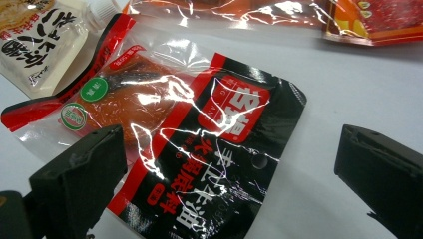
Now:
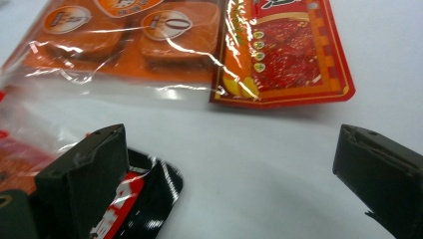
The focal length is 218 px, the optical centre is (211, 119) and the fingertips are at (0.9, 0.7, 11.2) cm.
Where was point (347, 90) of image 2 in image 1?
out of view
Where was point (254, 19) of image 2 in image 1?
out of view
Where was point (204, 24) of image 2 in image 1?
out of view
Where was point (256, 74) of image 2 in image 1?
[363, 19]
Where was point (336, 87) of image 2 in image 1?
out of view
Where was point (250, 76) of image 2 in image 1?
[359, 19]
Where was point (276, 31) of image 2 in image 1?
out of view
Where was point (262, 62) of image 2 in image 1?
[368, 10]
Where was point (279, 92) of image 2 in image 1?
[392, 32]
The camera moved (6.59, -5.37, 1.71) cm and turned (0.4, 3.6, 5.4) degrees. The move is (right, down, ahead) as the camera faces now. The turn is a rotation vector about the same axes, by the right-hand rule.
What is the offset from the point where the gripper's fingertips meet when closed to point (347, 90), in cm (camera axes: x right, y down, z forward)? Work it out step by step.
Match in image 1: out of view, so can't triangulate
Depth by eye ≈ 12.8 cm
Right of the camera = (x - centre x) × depth / focal length = (347 - 211) × 12.8 / 218 = 8.0 cm
Down from the camera = (y - centre y) × depth / focal length = (90 - 119) × 12.8 / 218 = -1.7 cm
From the fingertips = (right, down, depth) - fingertips = (8.0, -1.7, 12.8) - (0.9, 0.7, 11.2) = (7.1, -2.4, 1.6) cm
Would closing now pinch that exact spot? no
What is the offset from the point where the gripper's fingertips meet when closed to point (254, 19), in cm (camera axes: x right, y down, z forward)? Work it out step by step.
Match in image 1: out of view, so can't triangulate
Depth by eye ≈ 18.4 cm
Right of the camera = (x - centre x) × depth / focal length = (254 - 211) × 18.4 / 218 = 3.6 cm
Down from the camera = (y - centre y) × depth / focal length = (19 - 119) × 18.4 / 218 = -8.4 cm
From the fingertips = (right, down, depth) - fingertips = (3.6, -8.4, 18.4) - (0.9, 0.7, 11.2) = (2.7, -9.1, 7.2) cm
Would closing now pinch that exact spot? no
